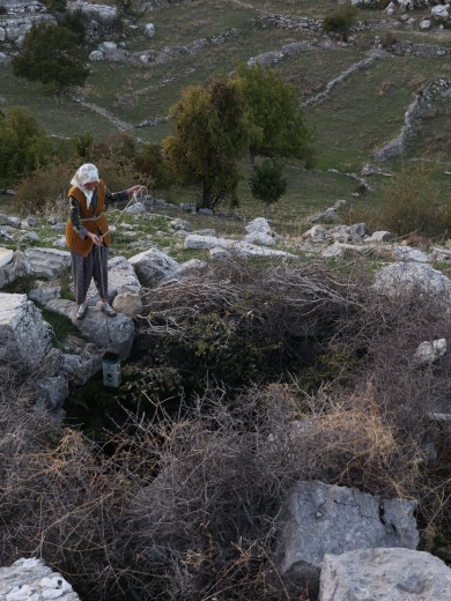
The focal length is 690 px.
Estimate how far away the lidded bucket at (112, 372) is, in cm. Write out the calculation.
Opposite edges: (110, 351), (110, 387)
Real span ≈ 34.8 cm
Span in the image = 387 − 351 = 36 px
Depth = focal length × real span ÷ span in the image = 690 × 34.8 ÷ 36 = 667.0 cm
